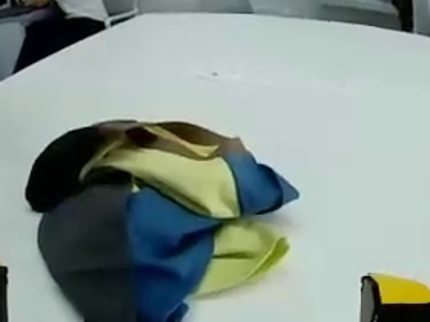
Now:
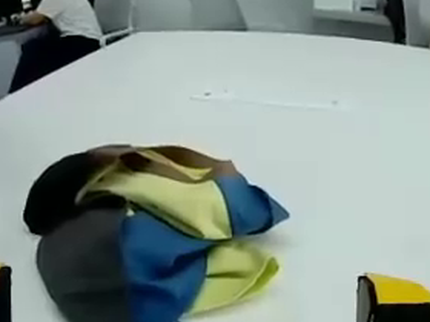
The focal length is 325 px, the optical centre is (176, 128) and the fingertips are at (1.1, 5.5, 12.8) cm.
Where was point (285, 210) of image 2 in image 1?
[295, 189]
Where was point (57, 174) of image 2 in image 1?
[61, 148]
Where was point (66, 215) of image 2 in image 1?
[70, 191]
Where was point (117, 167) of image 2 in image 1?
[123, 143]
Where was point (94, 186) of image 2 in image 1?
[99, 162]
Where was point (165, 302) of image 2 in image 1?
[170, 282]
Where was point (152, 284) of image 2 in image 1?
[157, 263]
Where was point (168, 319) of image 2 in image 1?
[173, 300]
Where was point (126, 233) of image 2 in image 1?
[131, 210]
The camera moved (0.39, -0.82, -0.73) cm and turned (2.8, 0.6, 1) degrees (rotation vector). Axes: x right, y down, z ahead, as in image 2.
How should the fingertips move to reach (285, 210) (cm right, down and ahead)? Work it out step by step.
In image 1: (295, 189)
Lens distortion: too large to triangulate
Estimated depth ≈ 26.5 cm
Right of the camera ≈ 9.5 cm
Down from the camera ≈ 7.1 cm
From the fingertips = (right, down, depth) - fingertips = (9.5, 7.1, 26.5) - (1.1, 5.5, 12.8) = (8.4, 1.6, 13.7) cm
Between the fingers? no
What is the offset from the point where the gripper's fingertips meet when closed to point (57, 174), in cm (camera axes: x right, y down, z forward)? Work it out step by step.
In image 1: (61, 148)
Lens distortion: small
With the camera's turn undone = (61, 148) rotated by (-2.8, -0.6, -1) degrees = (57, 166)
Parallax in y = 166 - 174 = -8 px, too small to triangulate
Estimated depth ≈ 29.3 cm
Right of the camera ≈ -11.3 cm
Down from the camera ≈ 4.3 cm
From the fingertips = (right, down, depth) - fingertips = (-11.3, 4.3, 29.3) - (1.1, 5.5, 12.8) = (-12.4, -1.2, 16.5) cm
Between the fingers? no
